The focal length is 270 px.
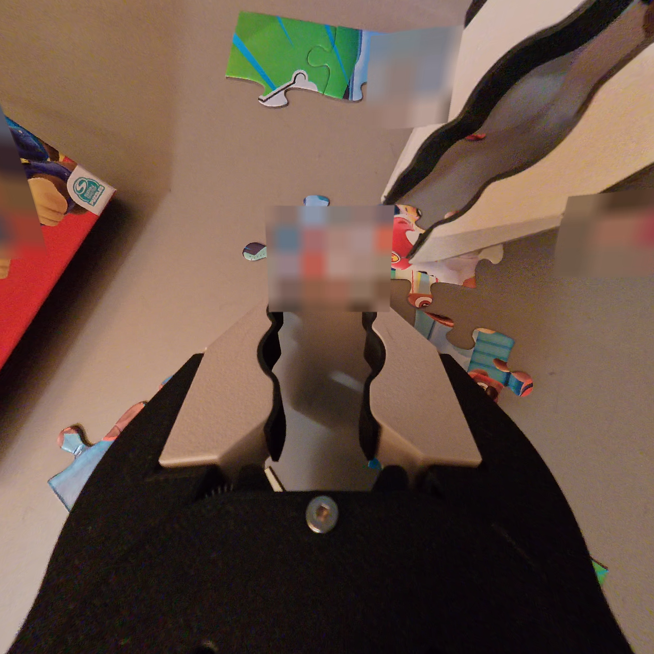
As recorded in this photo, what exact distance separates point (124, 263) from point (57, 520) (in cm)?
13.9

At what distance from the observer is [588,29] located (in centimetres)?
7.8

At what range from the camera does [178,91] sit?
0.162 meters

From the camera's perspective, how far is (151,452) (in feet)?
0.210

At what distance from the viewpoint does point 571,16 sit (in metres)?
0.073

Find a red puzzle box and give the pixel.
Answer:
[46, 254]

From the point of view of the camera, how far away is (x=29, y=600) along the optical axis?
13.8cm

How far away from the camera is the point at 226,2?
166mm

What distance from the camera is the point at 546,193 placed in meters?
0.085

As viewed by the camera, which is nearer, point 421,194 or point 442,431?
point 442,431

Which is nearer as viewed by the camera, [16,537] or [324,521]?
[324,521]

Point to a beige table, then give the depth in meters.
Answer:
(177, 318), 0.151 meters

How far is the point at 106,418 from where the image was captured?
146 millimetres

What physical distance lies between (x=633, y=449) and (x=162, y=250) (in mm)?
279

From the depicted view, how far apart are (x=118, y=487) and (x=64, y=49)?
25.1 cm

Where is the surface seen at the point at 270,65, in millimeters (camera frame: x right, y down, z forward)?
(-33, -156, 163)

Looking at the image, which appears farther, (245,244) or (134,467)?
(245,244)

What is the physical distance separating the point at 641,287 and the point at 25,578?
1.189ft

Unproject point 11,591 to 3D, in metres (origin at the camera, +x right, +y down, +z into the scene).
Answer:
(-0.159, 0.134, 0.138)
